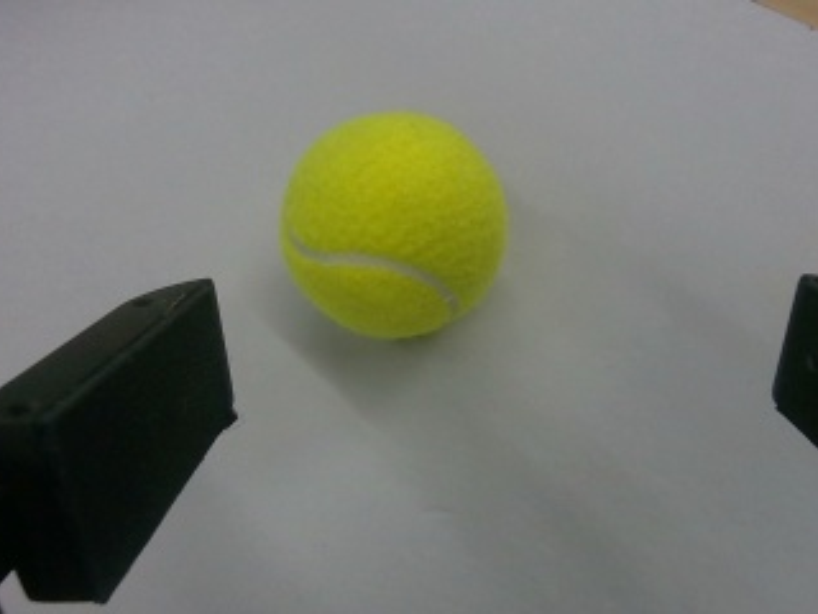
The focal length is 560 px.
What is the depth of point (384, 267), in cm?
14.0
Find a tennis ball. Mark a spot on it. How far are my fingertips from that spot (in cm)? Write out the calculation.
Where the fingertips would meet: pixel (505, 339), depth: about 11.2 cm
Tennis ball: pixel (392, 234), depth: about 13.7 cm
Ahead = object depth - fingertip depth = 13.7 - 11.2 = 2.5 cm
Right of the fingertips: about -2.6 cm
Down from the fingertips: about -2.4 cm
Straight-line distance = sqrt(ahead^2 + right^2 + down^2) = sqrt(2.5^2 + (-2.6)^2 + (-2.4)^2) = 4.3 cm
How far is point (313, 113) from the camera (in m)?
0.240
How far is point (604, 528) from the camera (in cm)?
15.8
